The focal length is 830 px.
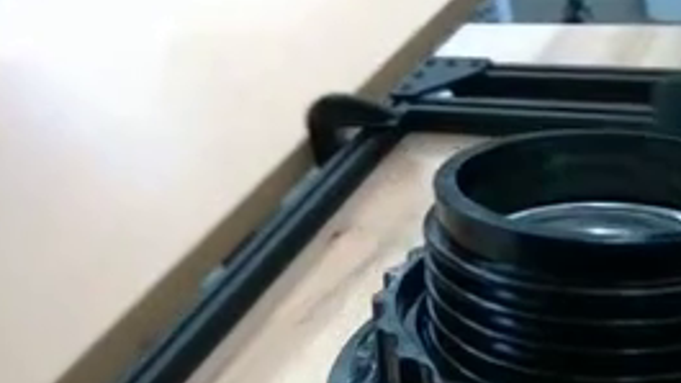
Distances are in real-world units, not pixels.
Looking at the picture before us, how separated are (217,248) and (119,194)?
0.125 meters

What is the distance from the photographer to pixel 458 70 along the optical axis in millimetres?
658

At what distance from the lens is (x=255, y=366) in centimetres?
47.5

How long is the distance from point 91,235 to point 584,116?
360mm

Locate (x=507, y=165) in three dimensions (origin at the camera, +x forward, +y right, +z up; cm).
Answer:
(9.3, 1.9, 0.3)

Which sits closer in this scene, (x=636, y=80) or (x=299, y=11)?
(x=636, y=80)

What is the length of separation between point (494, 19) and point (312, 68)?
244 millimetres

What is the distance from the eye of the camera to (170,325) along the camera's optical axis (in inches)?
21.77

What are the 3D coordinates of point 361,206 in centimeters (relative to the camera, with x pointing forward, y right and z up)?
(57.7, 1.6, -1.1)

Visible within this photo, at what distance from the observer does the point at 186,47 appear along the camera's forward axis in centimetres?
91.2

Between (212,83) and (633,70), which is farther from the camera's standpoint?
(212,83)

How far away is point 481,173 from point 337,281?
0.431 meters

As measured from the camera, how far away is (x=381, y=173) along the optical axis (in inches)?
23.93

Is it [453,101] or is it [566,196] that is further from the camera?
[453,101]

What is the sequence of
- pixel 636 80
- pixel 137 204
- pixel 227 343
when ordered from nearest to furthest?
pixel 227 343 → pixel 636 80 → pixel 137 204

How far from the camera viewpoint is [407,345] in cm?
7.7

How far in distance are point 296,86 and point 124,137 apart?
15.2 centimetres

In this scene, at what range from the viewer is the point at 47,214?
27.00 inches

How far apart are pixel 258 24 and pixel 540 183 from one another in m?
0.844

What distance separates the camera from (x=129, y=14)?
1054 millimetres

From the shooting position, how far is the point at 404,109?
0.632 metres

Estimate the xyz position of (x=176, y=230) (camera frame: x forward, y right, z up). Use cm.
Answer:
(61.0, -11.0, -2.8)

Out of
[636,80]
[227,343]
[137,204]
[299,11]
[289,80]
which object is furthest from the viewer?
[299,11]
